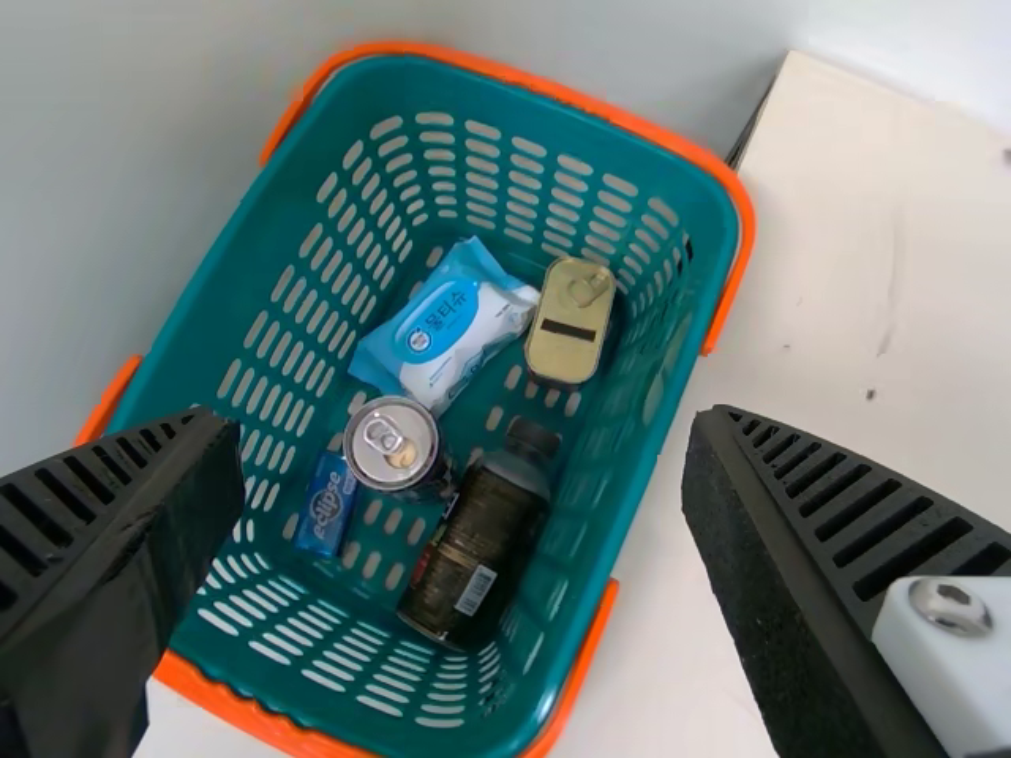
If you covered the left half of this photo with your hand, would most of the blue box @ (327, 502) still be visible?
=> no
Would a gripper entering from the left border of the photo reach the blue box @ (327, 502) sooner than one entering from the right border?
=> yes
